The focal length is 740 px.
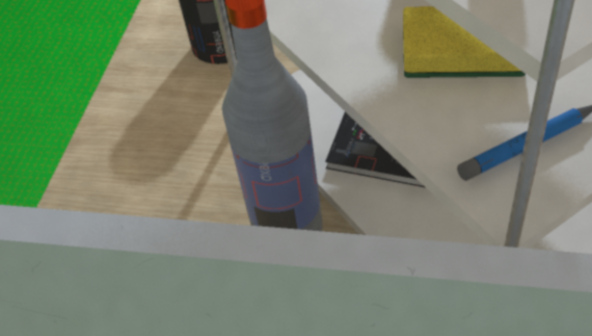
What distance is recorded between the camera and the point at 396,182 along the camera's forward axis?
2.625 ft

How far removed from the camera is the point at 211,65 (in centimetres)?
97.4

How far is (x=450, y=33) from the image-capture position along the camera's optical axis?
638 mm

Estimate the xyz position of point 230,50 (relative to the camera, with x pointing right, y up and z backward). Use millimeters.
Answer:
(-74, 133, -837)

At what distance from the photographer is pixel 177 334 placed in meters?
0.415

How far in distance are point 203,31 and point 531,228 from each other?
0.533 metres

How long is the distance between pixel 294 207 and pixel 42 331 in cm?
31.4

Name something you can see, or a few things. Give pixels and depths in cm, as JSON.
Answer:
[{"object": "bottle", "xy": [268, 125], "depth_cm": 62.5}, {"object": "marker", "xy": [517, 143], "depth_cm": 56.8}]

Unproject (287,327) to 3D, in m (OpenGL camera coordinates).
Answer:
(-0.004, -0.083, -0.386)

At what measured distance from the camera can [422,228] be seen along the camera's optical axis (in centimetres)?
75.8

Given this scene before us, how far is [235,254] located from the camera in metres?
0.345

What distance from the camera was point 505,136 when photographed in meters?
0.591

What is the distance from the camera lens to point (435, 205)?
77.5 cm
